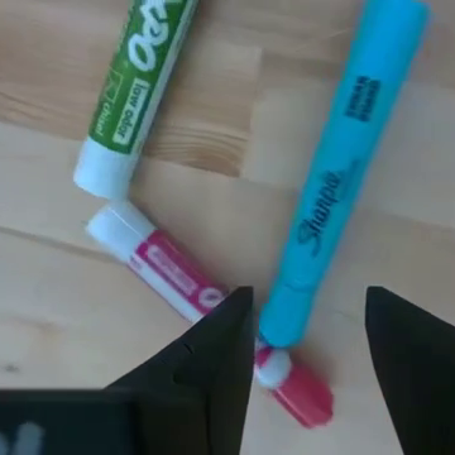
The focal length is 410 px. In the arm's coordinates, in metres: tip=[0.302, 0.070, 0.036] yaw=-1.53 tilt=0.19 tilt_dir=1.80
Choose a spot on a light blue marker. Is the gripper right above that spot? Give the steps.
Light blue marker: pixel (333, 188)
Going straight down, the gripper lands at: (315, 266)
Gap right in the picture ~ 0.004 m
Gap up in the picture ~ 0.024 m
Picture right, in the arm's axes = (cos(yaw), sin(yaw)) = (cos(-1.53), sin(-1.53)) = (0.041, -0.999)
Picture up, in the arm's axes = (-sin(yaw), cos(yaw)) = (0.999, 0.041)
Move = gap right * picture right + gap up * picture up = 0.004 * (0.041, -0.999) + 0.024 * (0.999, 0.041) = (0.024, -0.003) m
New position = tip + move = (0.302, 0.070) + (0.024, -0.003) = (0.326, 0.067) m
Distance to move = sqrt(0.024**2 + (-0.003)**2) = 0.024 m
Lined up (within 0.02 m)? 0.024 >= 0.02, so no
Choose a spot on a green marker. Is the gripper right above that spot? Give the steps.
Green marker: pixel (133, 89)
Going straight down, the gripper lands at: (315, 266)
Gap right in the picture ~ -0.055 m
Gap up in the picture ~ 0.050 m
Picture right, in the arm's axes = (cos(yaw), sin(yaw)) = (cos(-1.53), sin(-1.53)) = (0.041, -0.999)
Picture up, in the arm's axes = (-sin(yaw), cos(yaw)) = (0.999, 0.041)
Move = gap right * picture right + gap up * picture up = -0.055 * (0.041, -0.999) + 0.050 * (0.999, 0.041) = (0.048, 0.057) m
New position = tip + move = (0.302, 0.070) + (0.048, 0.057) = (0.350, 0.127) m
Distance to move = sqrt(0.048**2 + 0.057**2) = 0.075 m
Lined up (within 0.02 m)? 0.075 >= 0.02, so no
